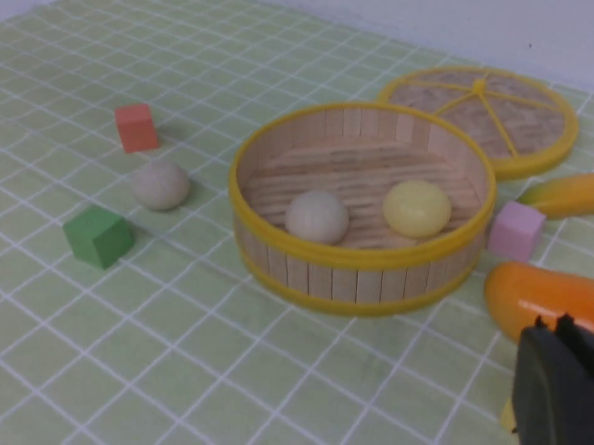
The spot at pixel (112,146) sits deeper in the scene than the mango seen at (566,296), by 9.8 inches.
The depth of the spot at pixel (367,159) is 21.3 inches.
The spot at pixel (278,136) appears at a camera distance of 20.7 inches.
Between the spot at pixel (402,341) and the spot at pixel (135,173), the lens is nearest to the spot at pixel (402,341).
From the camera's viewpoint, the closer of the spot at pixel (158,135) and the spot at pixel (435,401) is the spot at pixel (435,401).
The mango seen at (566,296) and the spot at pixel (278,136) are 11.2 inches apart.
